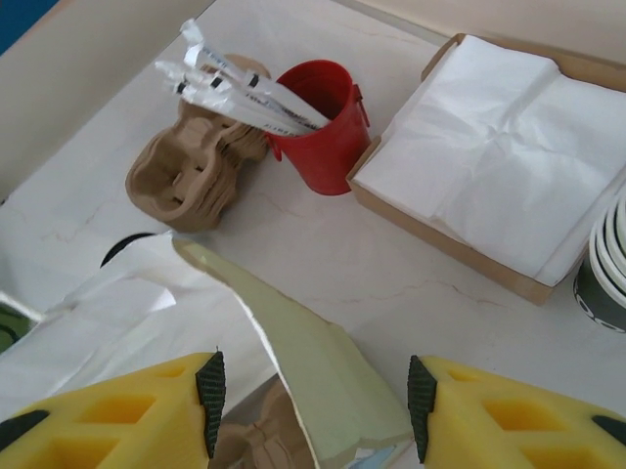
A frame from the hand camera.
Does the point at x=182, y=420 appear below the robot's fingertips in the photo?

yes

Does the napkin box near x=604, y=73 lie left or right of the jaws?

right

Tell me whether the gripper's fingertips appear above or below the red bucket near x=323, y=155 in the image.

below

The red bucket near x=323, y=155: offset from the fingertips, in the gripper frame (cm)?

right by 0.8 cm, then down by 2.9 cm, then forward by 30.5 cm

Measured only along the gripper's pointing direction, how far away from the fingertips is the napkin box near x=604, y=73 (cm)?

~31.6 cm

